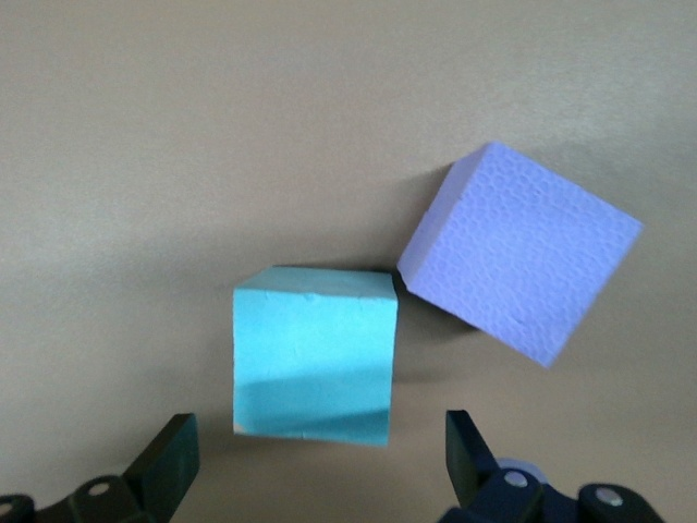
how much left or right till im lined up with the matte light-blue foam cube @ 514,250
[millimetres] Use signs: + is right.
+67
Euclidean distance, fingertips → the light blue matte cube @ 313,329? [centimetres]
3.6
